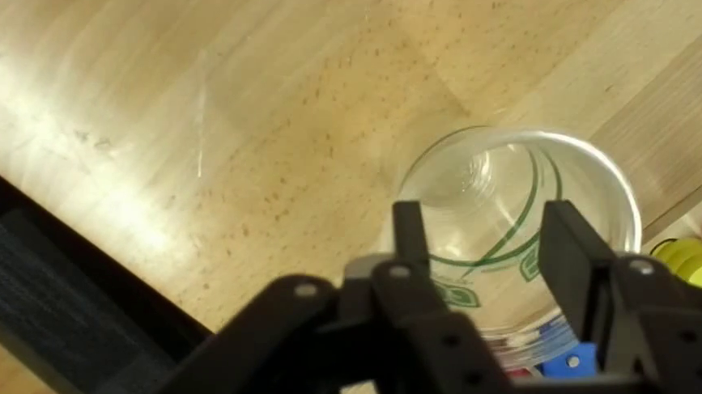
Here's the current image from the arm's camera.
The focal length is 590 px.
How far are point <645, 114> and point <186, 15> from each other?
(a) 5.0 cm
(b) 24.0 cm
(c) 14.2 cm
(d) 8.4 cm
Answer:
(b)
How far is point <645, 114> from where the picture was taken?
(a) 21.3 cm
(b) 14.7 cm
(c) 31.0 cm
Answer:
(c)
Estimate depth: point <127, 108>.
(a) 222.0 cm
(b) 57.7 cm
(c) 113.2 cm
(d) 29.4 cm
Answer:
(d)
